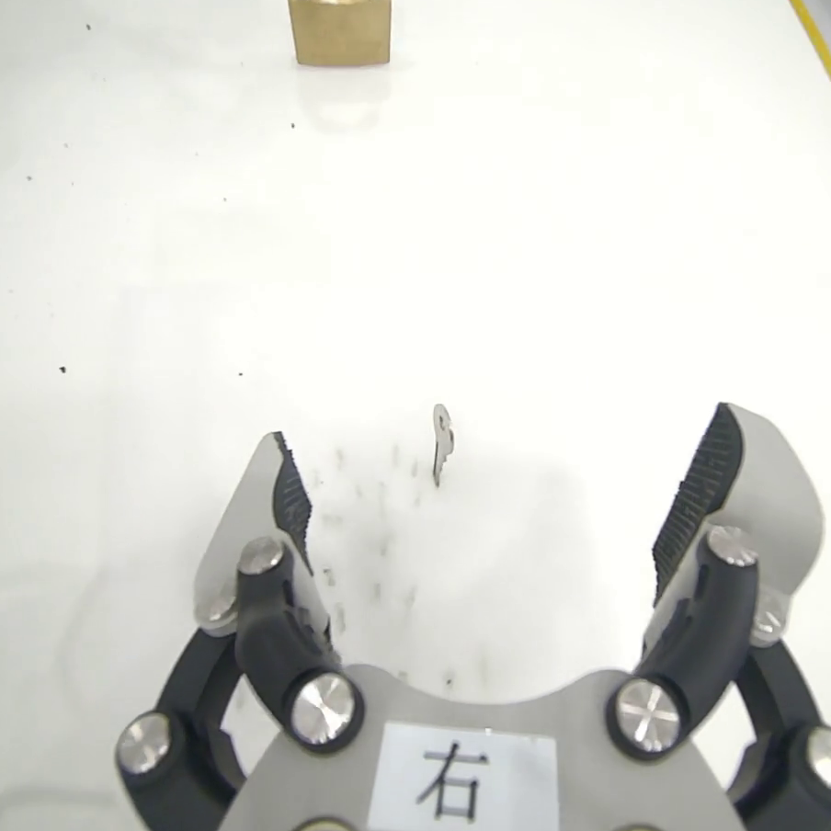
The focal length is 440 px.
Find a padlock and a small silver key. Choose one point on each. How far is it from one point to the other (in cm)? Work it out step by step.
Padlock: at (341, 17), depth ≈ 18.6 cm
Small silver key: at (442, 441), depth ≈ 18.2 cm
Offset across the image ≈ 19.3 cm
Depth offset = 18.6 − 18.2 = 0.4 cm
Straight-line distance = √(offset across the image² + depth offset²) = √(19.3² + 0.4²) = 19.3 cm
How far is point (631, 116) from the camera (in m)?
0.242
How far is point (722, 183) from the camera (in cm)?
24.6
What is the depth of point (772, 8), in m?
0.295
